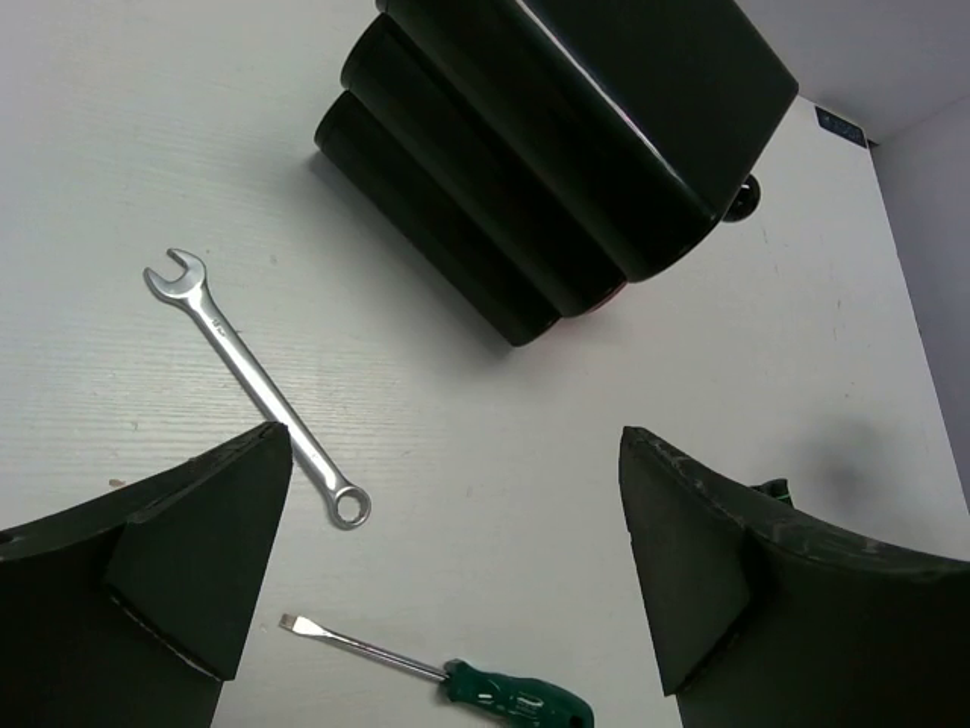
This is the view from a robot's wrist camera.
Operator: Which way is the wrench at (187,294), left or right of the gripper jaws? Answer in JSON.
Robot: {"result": "left"}
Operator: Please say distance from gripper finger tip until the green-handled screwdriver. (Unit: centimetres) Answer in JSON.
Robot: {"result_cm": 26.2}
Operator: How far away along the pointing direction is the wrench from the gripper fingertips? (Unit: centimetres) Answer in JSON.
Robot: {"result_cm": 16.0}
